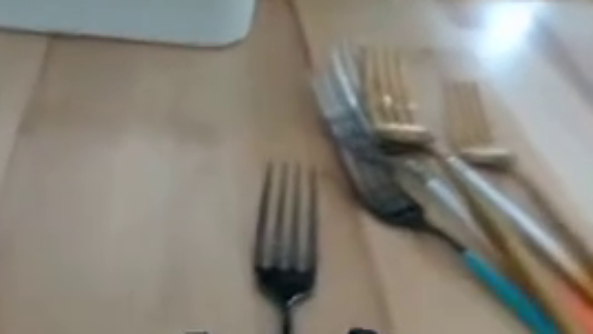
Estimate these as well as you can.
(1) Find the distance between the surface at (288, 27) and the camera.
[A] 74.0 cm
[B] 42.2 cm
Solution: [B]
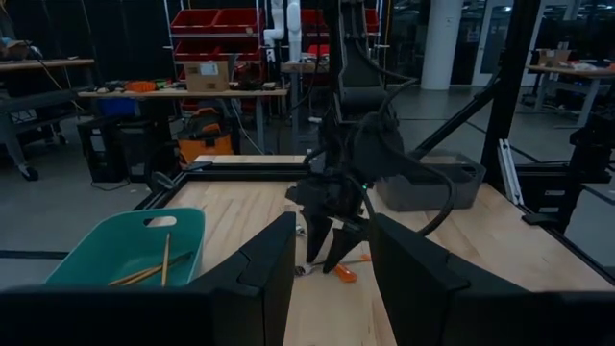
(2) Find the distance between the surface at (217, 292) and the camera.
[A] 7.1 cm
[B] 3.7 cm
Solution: [B]
